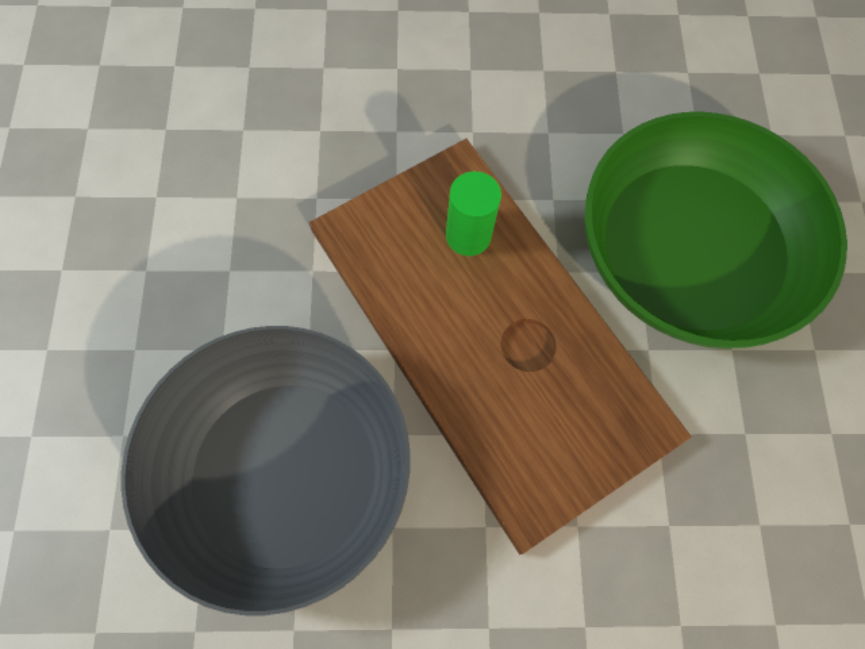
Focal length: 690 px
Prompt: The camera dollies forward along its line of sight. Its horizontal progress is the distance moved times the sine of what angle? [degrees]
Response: 19

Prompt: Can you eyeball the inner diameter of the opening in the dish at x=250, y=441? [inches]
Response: 4.4

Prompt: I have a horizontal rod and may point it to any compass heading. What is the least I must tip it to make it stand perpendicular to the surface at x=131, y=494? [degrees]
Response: 4

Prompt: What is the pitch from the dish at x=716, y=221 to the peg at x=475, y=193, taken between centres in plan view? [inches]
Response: 4.7

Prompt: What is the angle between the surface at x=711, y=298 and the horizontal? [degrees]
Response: 0

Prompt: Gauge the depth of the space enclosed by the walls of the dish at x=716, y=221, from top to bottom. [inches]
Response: 1.0

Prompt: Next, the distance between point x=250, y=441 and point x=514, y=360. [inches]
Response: 5.1

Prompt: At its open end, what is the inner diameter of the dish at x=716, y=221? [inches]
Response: 4.8

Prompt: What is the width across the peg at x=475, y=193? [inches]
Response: 0.9

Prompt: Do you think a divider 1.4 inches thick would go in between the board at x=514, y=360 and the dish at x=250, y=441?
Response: No

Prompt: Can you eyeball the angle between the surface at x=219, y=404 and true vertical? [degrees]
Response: 44

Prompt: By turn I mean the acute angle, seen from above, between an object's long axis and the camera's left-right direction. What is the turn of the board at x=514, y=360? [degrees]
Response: 57

